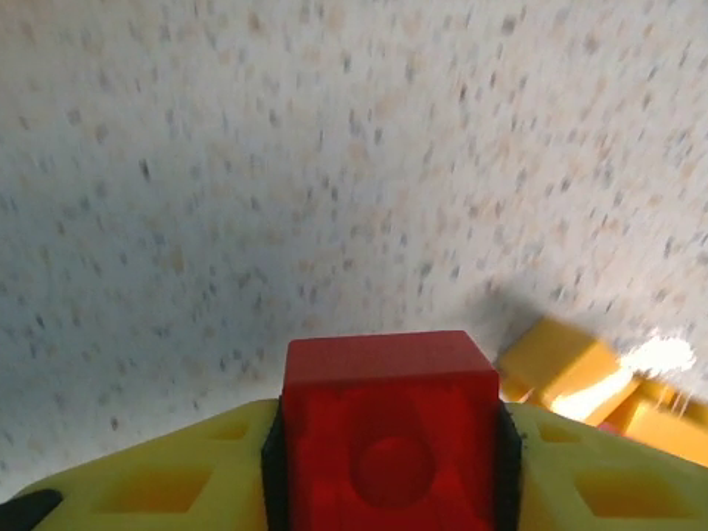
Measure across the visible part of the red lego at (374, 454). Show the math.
Real size ≈ 2.9 cm
Edges: (288, 460), (493, 448)
Size in pixels = √((493 - 288)² + (460 - 448)²) = 205 px
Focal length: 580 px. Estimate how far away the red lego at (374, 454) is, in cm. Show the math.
Distance = focal length · real size / size in pixels = 580 · 2.9 / 205 = 8.2 cm
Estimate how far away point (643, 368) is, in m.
0.163
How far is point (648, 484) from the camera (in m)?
0.068
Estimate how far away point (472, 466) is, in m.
0.083
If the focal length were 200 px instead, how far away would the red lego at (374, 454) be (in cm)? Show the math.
Distance = focal length · real size / size in pixels = 200 · 2.9 / 205 = 2.8 cm
